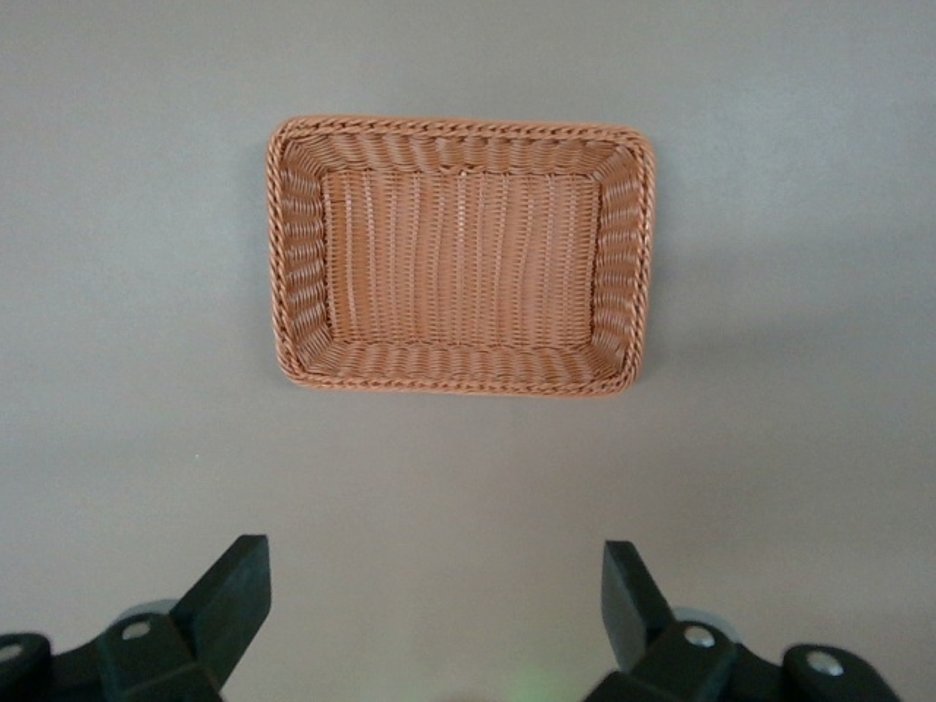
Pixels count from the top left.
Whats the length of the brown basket approximately 344 millimetres
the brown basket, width approximately 245 millimetres
